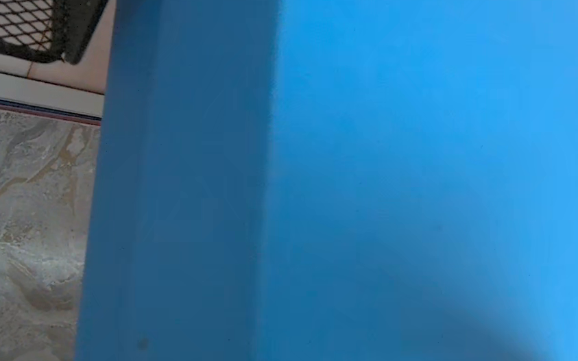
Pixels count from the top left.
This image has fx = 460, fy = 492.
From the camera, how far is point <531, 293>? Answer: Approx. 84 mm.
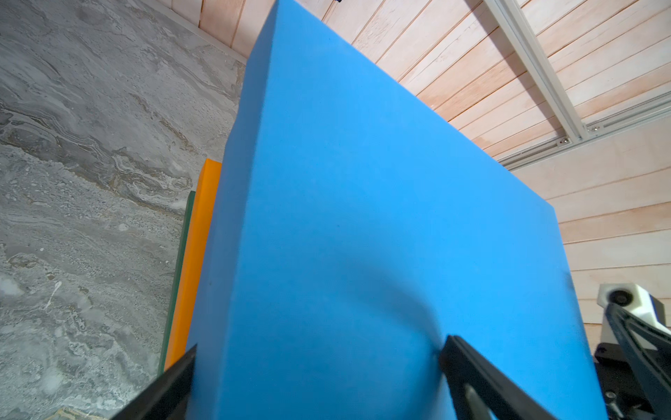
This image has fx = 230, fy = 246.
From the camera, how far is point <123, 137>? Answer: Approx. 351 mm.
